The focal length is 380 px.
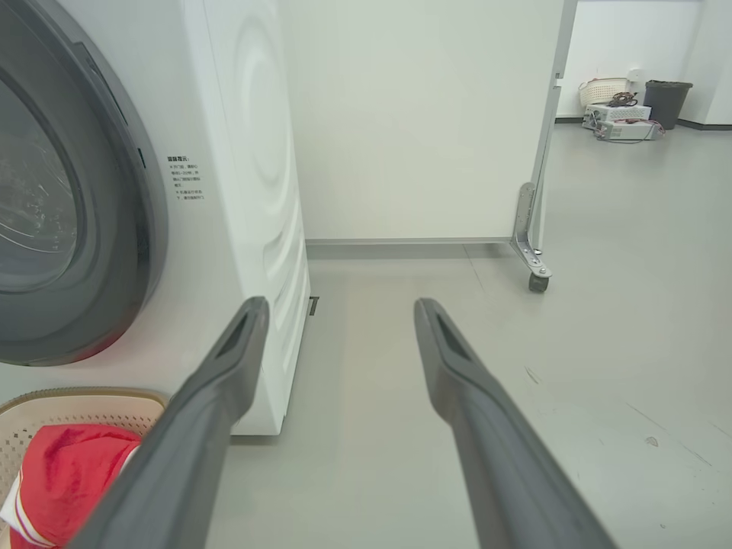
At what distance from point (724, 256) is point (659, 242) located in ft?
0.536

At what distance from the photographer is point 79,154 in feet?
1.107

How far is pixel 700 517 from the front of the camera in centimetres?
49.8

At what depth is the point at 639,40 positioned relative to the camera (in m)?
2.764

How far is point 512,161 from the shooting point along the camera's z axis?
0.995 meters

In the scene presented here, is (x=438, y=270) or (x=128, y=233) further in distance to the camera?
(x=438, y=270)

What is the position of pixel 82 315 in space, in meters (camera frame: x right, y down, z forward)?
(-0.337, 0.047, 0.404)

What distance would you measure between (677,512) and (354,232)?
881mm

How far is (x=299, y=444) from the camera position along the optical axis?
610 mm

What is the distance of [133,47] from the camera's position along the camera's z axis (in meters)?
0.324

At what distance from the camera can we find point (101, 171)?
343mm

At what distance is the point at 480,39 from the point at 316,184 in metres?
0.491

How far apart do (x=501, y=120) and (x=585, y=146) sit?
1.853 meters

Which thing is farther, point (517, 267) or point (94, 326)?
point (517, 267)

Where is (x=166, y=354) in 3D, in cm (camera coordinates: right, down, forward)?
(-28.2, 11.3, 49.1)

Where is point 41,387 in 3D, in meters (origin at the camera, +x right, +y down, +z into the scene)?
(-0.510, 0.176, 0.513)

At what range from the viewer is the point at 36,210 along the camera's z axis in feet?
1.453

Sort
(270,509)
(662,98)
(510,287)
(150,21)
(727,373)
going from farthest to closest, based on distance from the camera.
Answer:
(662,98) → (510,287) → (727,373) → (270,509) → (150,21)

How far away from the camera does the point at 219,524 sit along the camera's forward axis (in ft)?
1.584

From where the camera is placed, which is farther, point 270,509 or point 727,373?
point 727,373

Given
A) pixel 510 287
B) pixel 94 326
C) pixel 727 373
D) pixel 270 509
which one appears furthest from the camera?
pixel 510 287

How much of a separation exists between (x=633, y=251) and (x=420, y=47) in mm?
867

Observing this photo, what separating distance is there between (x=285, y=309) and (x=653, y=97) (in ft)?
10.687
